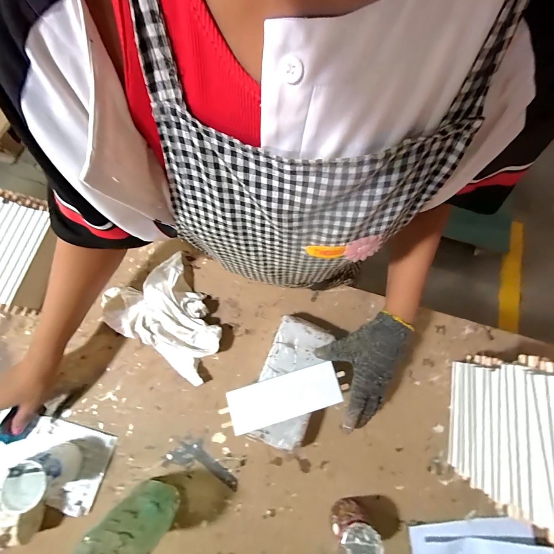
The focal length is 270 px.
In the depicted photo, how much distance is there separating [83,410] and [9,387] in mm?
121

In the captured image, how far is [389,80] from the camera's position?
0.16m

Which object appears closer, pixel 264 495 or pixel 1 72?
pixel 1 72

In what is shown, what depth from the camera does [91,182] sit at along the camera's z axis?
19.9 cm

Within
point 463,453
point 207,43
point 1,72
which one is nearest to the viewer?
point 207,43

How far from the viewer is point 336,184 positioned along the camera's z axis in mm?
208

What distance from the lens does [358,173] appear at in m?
0.20

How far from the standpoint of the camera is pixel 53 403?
19.55 inches

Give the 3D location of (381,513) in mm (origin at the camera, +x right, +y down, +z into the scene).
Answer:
(176, 399, 457)

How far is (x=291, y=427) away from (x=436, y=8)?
0.49 m

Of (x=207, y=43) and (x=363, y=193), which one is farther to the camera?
(x=363, y=193)

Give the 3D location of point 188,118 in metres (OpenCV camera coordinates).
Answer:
(-0.062, -0.112, 0.192)

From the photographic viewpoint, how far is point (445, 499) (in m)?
0.47

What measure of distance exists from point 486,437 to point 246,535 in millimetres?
416

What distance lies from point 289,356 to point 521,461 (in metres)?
0.33

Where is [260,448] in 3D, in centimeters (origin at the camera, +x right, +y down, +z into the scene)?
(-2.9, 30.6, 48.5)

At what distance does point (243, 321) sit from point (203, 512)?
32.2cm

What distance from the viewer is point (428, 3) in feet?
0.45

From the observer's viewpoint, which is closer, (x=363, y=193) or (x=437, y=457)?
(x=363, y=193)

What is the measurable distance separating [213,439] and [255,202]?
0.44m

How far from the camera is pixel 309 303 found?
545 millimetres

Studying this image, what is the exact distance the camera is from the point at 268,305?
0.54m

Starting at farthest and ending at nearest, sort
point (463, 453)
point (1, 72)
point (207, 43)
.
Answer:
point (463, 453) > point (1, 72) > point (207, 43)
